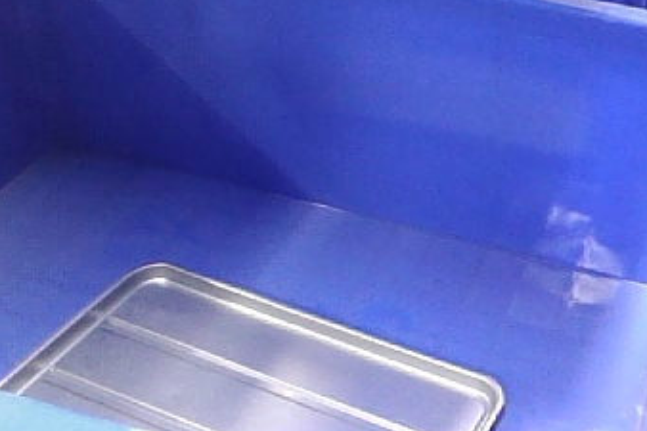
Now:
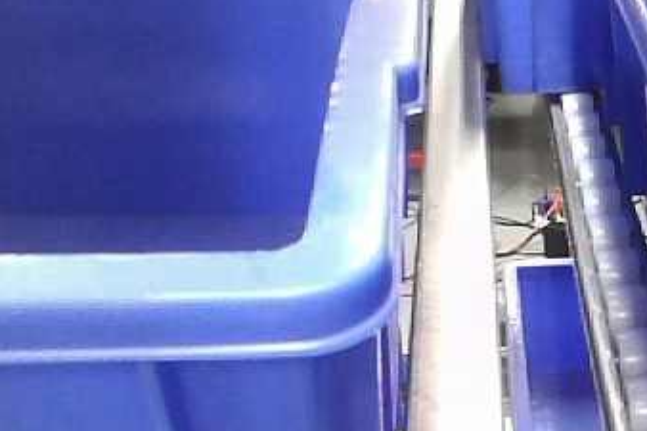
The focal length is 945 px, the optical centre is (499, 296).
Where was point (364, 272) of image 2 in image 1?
out of view
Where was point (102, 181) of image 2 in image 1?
[442, 205]
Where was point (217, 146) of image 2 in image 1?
[544, 203]
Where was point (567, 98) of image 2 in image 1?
out of view
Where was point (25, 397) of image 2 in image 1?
out of view
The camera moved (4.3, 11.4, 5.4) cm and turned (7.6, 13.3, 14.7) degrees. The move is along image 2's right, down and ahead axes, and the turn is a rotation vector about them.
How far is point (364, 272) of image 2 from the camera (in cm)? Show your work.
In image 1: out of view, so can't triangulate
Depth by eye ≈ 19.7 cm
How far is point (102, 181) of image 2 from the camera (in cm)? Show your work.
In image 1: (442, 205)
Lens distortion: small
Without the rotation = (442, 205) rotated by (-7.6, -13.3, -14.7) degrees = (211, 376)
Disparity in y = 376 - 181 = 195 px
Pixels from centre = 376 - 296 = 80 px
Depth = (focal length · move down - pixels from centre · move ahead) / disparity = (945 · 11.4 - 80 · 5.4) / 195 = (10773 - 432) / 195 = 10341 / 195 = 53.0 cm
